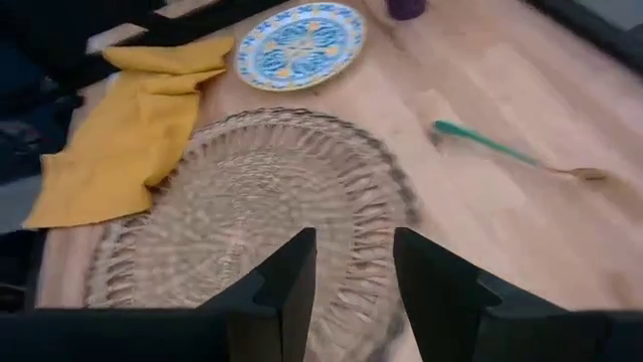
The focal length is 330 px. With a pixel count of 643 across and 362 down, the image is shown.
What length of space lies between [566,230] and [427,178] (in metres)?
0.129

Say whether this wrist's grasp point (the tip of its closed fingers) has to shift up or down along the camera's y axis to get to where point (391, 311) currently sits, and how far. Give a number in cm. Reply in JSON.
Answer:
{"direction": "down", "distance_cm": 9.3}

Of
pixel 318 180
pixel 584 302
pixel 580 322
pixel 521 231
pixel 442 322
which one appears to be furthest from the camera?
pixel 318 180

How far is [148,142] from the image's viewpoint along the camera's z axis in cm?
46.1

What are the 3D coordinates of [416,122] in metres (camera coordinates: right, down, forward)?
(0.111, -0.072, 0.388)

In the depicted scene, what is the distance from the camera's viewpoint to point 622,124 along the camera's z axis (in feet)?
1.072

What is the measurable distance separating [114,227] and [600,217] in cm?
52.0

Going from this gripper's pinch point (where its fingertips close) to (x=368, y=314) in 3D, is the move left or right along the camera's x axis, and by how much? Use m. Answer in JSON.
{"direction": "right", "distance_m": 0.029}

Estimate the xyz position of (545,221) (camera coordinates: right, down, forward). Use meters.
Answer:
(0.202, 0.035, 0.294)

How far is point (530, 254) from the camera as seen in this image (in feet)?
0.927

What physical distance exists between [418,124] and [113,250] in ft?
1.288

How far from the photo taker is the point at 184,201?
15.80 inches

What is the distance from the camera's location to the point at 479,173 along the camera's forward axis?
1.096 feet

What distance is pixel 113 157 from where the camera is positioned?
1.524 ft

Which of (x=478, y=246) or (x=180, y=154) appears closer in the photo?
(x=478, y=246)

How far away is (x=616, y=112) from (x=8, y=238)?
2.394 feet

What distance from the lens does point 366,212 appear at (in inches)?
13.32

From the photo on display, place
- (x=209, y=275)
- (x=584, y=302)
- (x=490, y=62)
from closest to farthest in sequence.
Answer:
1. (x=584, y=302)
2. (x=209, y=275)
3. (x=490, y=62)

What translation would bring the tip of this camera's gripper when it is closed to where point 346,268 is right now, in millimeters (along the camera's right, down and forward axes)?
(11, 63, 201)

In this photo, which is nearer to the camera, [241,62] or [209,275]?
[209,275]

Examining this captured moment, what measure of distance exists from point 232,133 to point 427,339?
412mm

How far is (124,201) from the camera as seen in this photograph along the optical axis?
415 millimetres

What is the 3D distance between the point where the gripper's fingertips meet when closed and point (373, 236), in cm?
22.0

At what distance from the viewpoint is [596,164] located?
31.1 centimetres

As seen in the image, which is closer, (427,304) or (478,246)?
(427,304)

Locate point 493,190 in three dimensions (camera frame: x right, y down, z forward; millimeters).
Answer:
(169, 7, 321)

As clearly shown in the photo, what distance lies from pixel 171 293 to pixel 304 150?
0.216 metres
